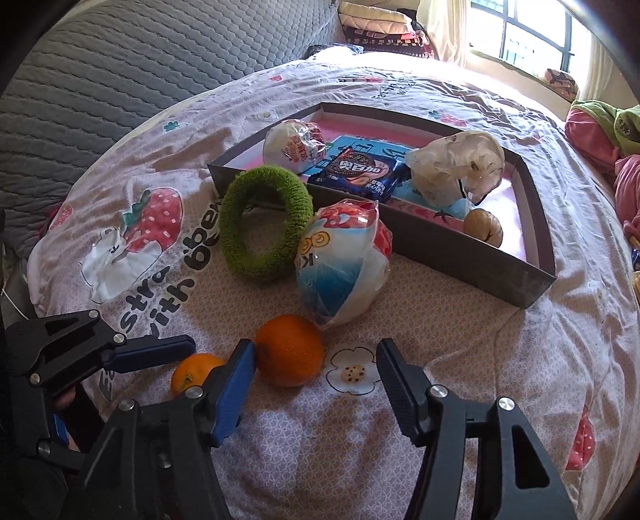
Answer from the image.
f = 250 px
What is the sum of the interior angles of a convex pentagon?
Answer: The interior angles of a convex pentagon sum to 540 degrees.
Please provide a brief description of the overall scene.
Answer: Black gripper jaws reach in from the lower edge toward two orange citrus fruits, a fuzzy green ring and a colourful wrapped ball. Behind these, a shallow open box holds several small items, including a dark blue packet and a nut. Folded fabrics and a bright window are visible in the background.
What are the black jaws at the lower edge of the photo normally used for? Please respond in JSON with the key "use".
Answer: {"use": "gripping and picking up objects"}
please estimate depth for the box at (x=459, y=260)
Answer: Looks like 0.139 m.
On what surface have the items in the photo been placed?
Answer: The items are on a bed covered with a light, patterned fabric.
